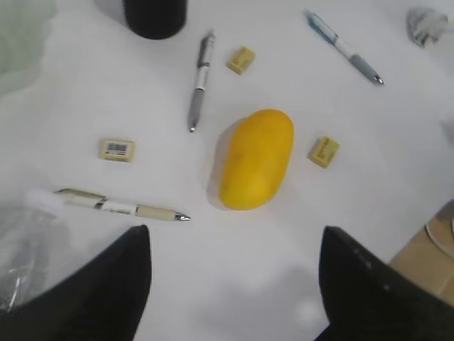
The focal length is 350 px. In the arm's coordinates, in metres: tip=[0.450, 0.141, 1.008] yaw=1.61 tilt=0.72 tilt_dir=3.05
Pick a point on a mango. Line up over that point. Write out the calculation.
Mango: pixel (257, 158)
Spot straight below the gripper: (203, 276)
Offset right in the picture ≈ 0.047 m
Offset up in the picture ≈ 0.108 m
Picture right, in the arm's axes = (cos(yaw), sin(yaw)) = (cos(1.61), sin(1.61)) = (-0.039, 0.999)
Picture up, in the arm's axes = (-sin(yaw), cos(yaw)) = (-0.999, -0.039)
Move = offset right × picture right + offset up × picture up = 0.047 × (-0.039, 0.999) + 0.108 × (-0.999, -0.039) = (-0.110, 0.043) m
New position = tip + move = (0.450, 0.141) + (-0.110, 0.043) = (0.340, 0.184) m
Distance to move = √((-0.110)² + 0.043²) = 0.118 m
Already lined up (within 0.02 m)? 0.118 ≥ 0.02, so no
